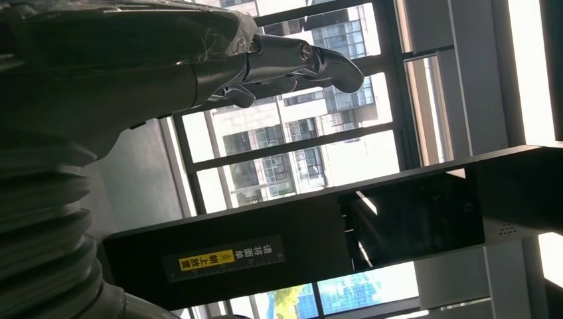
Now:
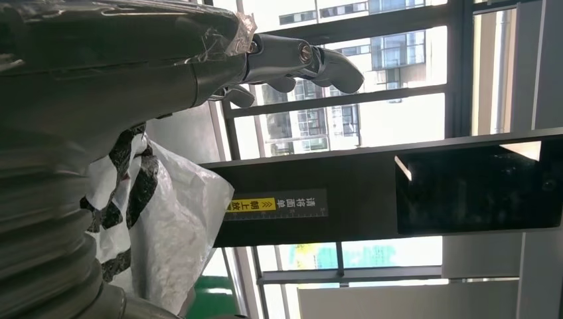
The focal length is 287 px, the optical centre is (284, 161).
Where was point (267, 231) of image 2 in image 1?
[229, 284]
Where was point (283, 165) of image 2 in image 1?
[241, 215]
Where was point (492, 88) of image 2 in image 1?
[433, 122]
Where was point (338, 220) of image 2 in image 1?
[296, 263]
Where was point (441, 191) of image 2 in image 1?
[383, 223]
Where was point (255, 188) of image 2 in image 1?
[213, 242]
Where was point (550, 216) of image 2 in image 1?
[476, 235]
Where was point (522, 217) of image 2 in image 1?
[455, 238]
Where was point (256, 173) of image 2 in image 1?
[214, 226]
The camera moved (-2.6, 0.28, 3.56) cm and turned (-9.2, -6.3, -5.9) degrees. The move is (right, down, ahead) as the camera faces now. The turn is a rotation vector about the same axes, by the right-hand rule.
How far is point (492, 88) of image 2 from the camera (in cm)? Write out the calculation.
Match in image 1: (433, 122)
Lens distortion: small
Without the rotation = (433, 122) rotated by (9.2, 6.3, 5.9) degrees = (488, 88)
Shift in x = 488 − 492 = -4 px, too small to triangulate
Estimated depth ≈ 213.4 cm
